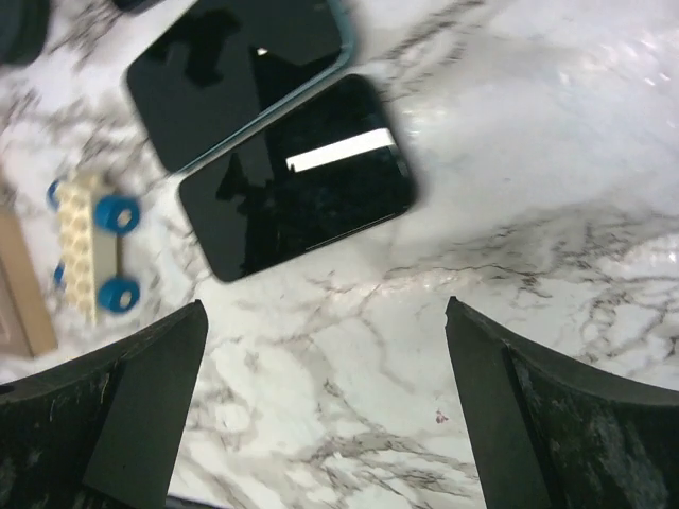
Suppose the camera faces due south. Is the toy car on the west or east side of the phone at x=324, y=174?

east

Which direction, left or right, would the toy car travel in this view if relocated to the gripper's other side?

right

